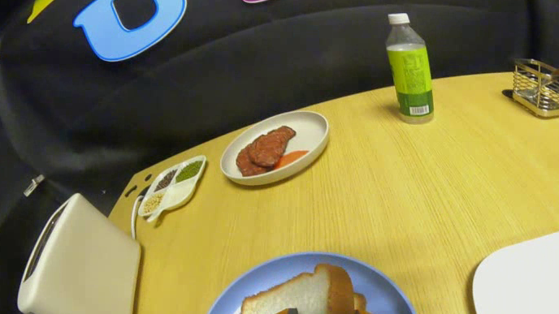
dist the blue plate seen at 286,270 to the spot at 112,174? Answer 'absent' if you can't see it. Straight line: 782 millimeters.
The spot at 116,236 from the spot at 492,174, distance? Close to 526 millimeters.
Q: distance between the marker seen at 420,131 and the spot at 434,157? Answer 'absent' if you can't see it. absent
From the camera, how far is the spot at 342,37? Maybe 546 millimeters.
